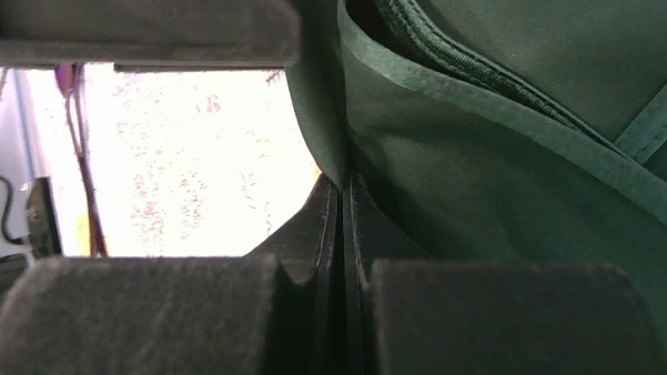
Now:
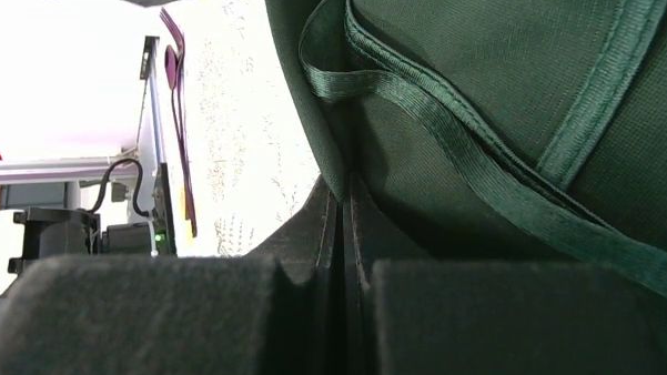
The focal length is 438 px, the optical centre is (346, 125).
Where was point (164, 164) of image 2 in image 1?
[44, 179]
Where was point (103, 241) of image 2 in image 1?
out of view
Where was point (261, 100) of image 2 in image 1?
[236, 151]
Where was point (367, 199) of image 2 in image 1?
on the gripper
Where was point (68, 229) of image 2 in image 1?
out of view
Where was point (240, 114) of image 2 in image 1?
[196, 158]
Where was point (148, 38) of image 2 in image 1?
hidden
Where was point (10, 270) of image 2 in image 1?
out of view
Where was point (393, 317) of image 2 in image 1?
on the gripper
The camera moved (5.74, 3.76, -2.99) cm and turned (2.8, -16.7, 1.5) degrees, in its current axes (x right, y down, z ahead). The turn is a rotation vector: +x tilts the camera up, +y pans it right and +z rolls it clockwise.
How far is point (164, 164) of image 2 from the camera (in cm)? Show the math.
Match in image 1: (44, 179)
Lens distortion: small
With the camera's turn undone = (44, 179) rotated by (-2.8, 16.7, -1.5) degrees = (205, 198)
Parallax in x = 205 − 164 = 41 px
Pixels from centre = 205 − 346 = -141 px
Depth = (focal length × move right − pixels from centre × move ahead) / parallax = (438 × 5.74 − (-141) × (-2.99)) / 41 = (2514.12 − 421.59) / 41 = 2092.53 / 41 = 51.0 cm
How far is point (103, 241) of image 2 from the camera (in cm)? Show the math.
Match in image 1: out of view, so can't triangulate
Depth ≈ 46.3 cm
